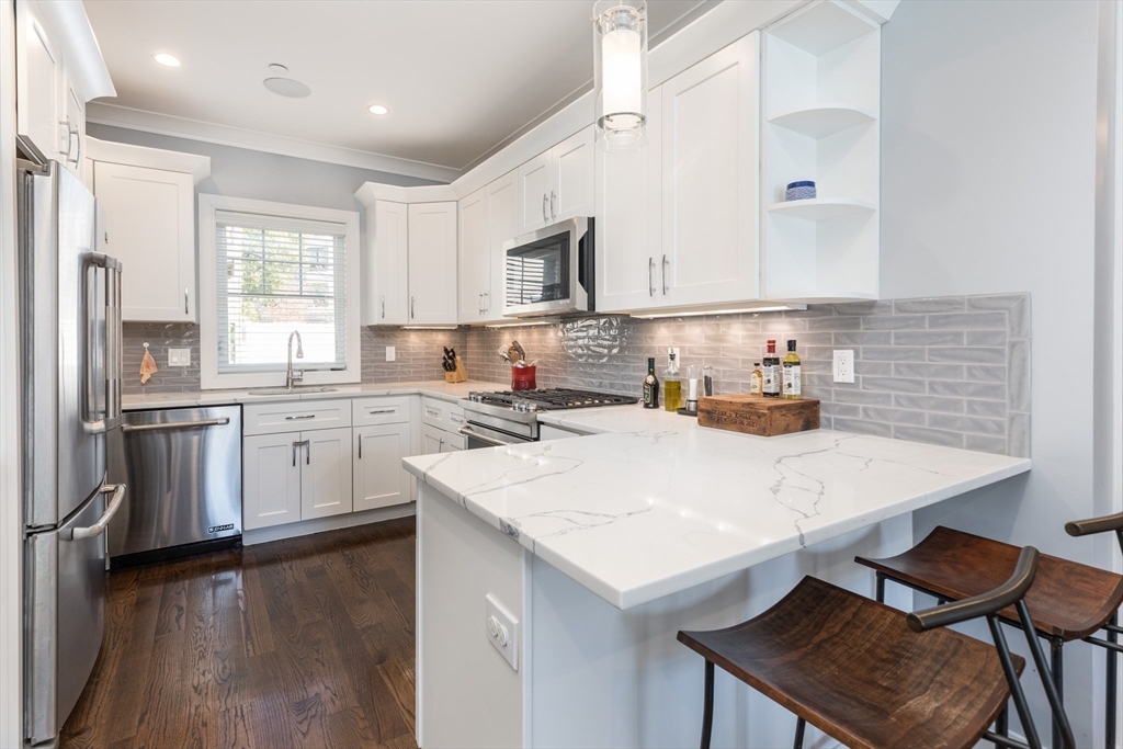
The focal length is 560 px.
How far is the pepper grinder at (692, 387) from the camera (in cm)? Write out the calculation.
Edges: (693, 364), (691, 414)
Real size: about 22.2 cm
Apparent size = sqrt((693 - 691)^2 + (414 - 364)^2) = 50 px
Depth = focal length * real size / apparent size = 560 * 22.2 / 50 = 248.6 cm
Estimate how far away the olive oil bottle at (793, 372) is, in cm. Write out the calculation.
Edges: (791, 339), (791, 398)
Real size: about 22.0 cm
Apparent size = 398 - 339 = 59 px
Depth = focal length * real size / apparent size = 560 * 22.0 / 59 = 208.8 cm
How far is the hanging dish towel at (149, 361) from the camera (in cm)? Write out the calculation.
Edges: (148, 343), (143, 384)
Real size: about 25.4 cm
Apparent size = sqrt((148 - 143)^2 + (384 - 343)^2) = 41 px
Depth = focal length * real size / apparent size = 560 * 25.4 / 41 = 346.9 cm
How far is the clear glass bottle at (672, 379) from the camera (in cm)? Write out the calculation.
Edges: (673, 347), (673, 412)
Real size: about 29.9 cm
Apparent size = 412 - 347 = 65 px
Depth = focal length * real size / apparent size = 560 * 29.9 / 65 = 257.6 cm
